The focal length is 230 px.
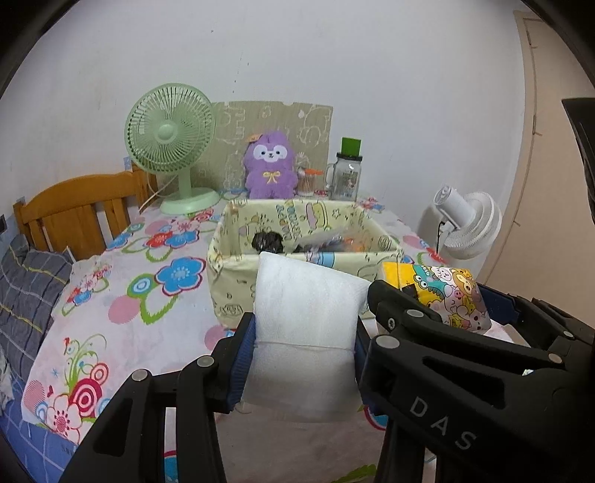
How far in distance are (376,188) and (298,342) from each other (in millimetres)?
773

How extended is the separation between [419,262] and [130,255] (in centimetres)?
54.9

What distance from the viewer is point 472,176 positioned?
776mm

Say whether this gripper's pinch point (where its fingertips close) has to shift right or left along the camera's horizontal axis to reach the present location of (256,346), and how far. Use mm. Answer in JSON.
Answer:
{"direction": "left", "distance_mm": 19}

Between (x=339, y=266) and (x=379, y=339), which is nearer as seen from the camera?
(x=379, y=339)

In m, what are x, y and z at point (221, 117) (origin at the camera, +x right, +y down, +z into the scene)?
(-0.232, -0.418, 0.551)

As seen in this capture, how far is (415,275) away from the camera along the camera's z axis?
123mm

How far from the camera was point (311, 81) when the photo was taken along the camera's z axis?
20.85 inches

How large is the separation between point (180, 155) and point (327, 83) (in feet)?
1.57

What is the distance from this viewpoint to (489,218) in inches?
22.45

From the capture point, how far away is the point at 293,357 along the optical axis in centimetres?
9.3

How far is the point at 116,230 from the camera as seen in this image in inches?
24.79

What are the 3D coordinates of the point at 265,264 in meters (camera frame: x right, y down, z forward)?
(-0.019, 0.003, 0.123)

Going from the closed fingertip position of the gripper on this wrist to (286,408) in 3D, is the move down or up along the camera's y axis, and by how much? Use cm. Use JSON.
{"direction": "down", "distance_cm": 3.3}

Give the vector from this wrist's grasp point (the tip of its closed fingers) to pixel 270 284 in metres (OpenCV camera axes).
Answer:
(-0.015, -0.022, -0.015)

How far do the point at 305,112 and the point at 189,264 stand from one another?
55.0 centimetres

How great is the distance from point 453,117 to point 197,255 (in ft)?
3.27

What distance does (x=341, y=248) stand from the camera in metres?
0.28

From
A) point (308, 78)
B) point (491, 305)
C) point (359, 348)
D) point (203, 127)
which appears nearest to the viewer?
point (359, 348)

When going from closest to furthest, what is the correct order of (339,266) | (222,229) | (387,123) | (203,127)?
(339,266) < (222,229) < (203,127) < (387,123)

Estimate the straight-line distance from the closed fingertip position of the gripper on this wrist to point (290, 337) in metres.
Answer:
0.03

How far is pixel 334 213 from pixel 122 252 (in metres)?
0.41

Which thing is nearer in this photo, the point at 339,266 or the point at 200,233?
the point at 339,266

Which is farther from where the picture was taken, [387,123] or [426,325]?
[387,123]

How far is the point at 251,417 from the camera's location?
0.16m

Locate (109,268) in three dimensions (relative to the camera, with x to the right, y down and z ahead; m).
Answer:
(-0.347, 0.015, 0.309)

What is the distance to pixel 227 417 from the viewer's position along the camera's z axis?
159 mm
